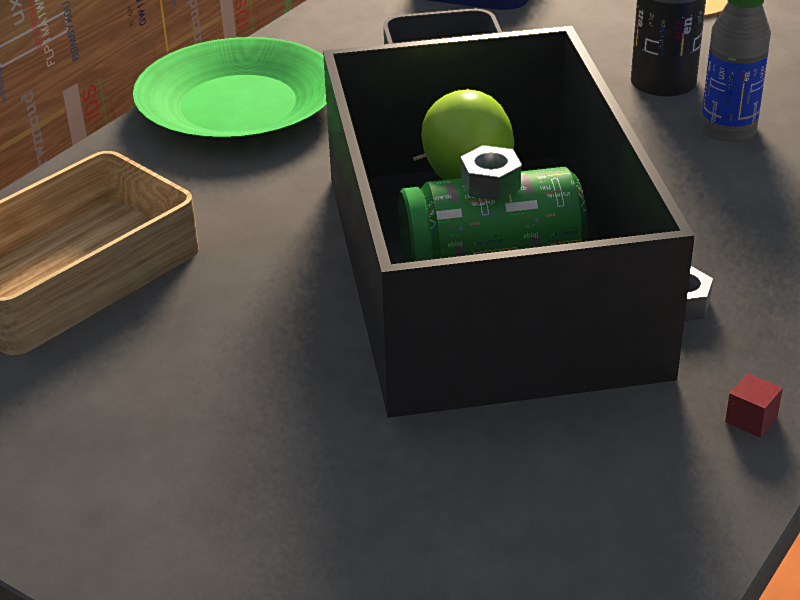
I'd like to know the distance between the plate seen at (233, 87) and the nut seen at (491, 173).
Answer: About 385 millimetres.
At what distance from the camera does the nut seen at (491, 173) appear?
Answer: Close to 1012 millimetres.
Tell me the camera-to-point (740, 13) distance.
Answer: Looks like 1160 millimetres.
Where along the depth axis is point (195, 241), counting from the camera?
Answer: The depth is 1102 millimetres.
